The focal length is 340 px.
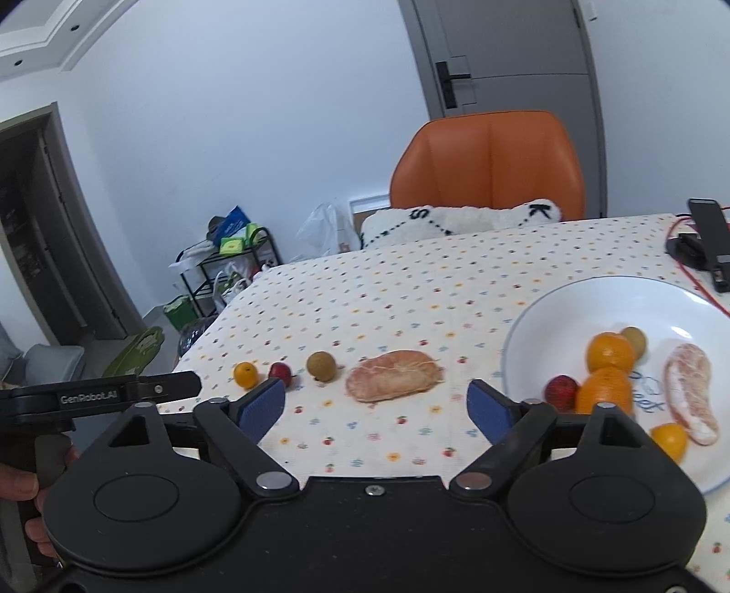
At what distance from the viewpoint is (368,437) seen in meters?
0.230

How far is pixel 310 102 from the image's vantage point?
4.833 feet

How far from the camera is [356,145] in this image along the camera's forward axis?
61.89 inches

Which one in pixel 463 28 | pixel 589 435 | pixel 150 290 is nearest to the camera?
pixel 589 435

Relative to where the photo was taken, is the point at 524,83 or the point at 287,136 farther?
the point at 287,136

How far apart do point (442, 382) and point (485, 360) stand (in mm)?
40

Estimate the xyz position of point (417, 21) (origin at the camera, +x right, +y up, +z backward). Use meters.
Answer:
(0.193, 1.290, -1.168)

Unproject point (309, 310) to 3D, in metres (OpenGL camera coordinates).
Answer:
(-0.080, -0.011, -0.410)

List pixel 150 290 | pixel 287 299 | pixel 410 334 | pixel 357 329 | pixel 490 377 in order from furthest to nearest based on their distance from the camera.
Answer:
pixel 150 290, pixel 287 299, pixel 357 329, pixel 410 334, pixel 490 377

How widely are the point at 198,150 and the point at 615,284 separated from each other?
2.088m

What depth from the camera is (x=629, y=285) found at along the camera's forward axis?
0.232 metres

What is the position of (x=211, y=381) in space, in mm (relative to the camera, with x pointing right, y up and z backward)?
(-177, -86, -331)

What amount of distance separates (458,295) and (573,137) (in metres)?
1.547

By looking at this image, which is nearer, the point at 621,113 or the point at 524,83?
the point at 621,113

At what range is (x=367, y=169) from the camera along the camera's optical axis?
1633 mm

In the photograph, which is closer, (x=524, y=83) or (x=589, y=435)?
(x=589, y=435)

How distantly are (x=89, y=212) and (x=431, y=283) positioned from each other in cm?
269.6

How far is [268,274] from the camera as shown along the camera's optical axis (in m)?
0.551

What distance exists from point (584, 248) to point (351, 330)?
30.5 centimetres

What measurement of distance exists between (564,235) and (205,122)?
192.7 cm

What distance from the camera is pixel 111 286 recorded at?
208.1 centimetres

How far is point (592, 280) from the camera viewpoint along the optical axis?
24.7 centimetres

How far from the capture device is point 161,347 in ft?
6.593
